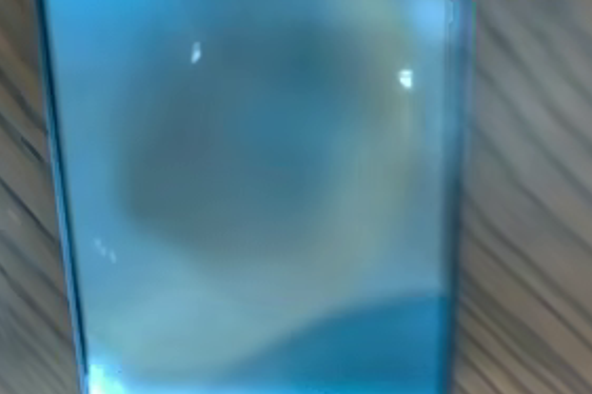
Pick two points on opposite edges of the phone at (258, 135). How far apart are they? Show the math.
Actual size ~ 8.1 cm
Edges: (51, 135), (462, 135)
Size in pixels = 462 - 51 = 411 px
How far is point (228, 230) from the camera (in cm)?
13.3
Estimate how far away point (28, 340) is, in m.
0.148
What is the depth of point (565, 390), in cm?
15.7
